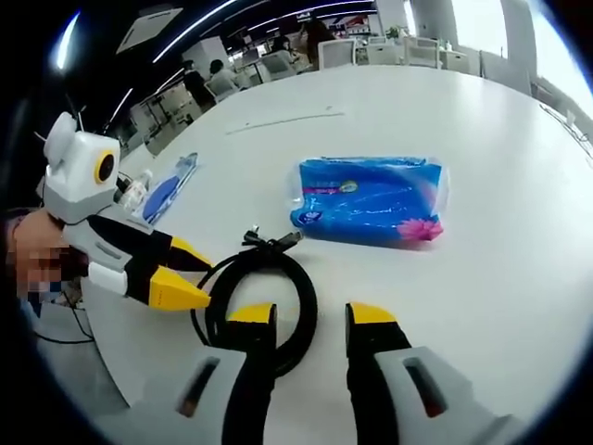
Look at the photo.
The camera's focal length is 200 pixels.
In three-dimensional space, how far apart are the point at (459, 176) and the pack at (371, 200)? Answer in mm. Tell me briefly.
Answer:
Best guess: 119 mm.
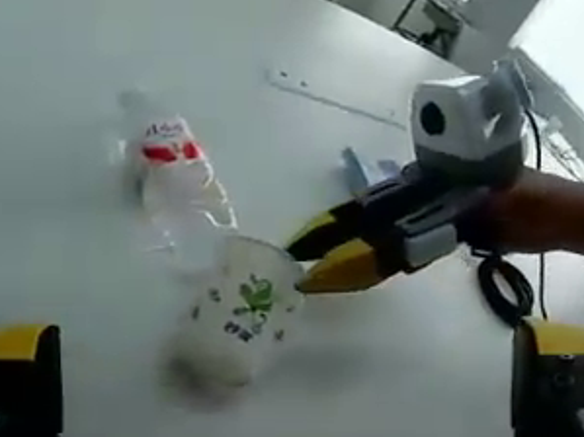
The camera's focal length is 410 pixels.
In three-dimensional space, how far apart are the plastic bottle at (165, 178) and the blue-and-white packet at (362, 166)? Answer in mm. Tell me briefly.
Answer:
Best guess: 252 mm.
